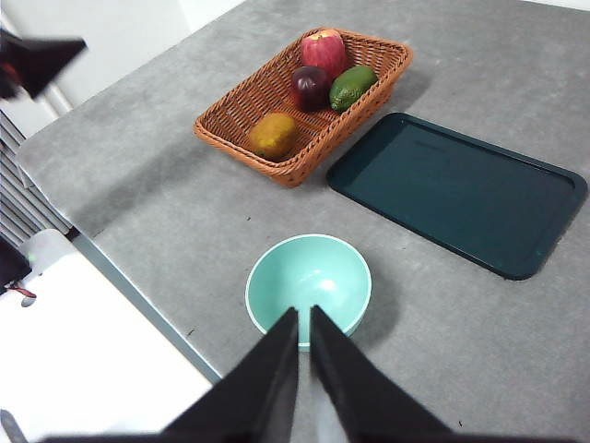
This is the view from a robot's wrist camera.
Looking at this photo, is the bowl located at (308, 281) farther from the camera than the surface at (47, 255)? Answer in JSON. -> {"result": false}
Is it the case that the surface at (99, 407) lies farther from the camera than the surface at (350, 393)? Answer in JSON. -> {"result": true}
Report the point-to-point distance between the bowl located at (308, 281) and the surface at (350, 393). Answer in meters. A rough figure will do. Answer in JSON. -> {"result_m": 0.36}
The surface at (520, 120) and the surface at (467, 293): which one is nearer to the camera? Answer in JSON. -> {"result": "surface at (467, 293)"}
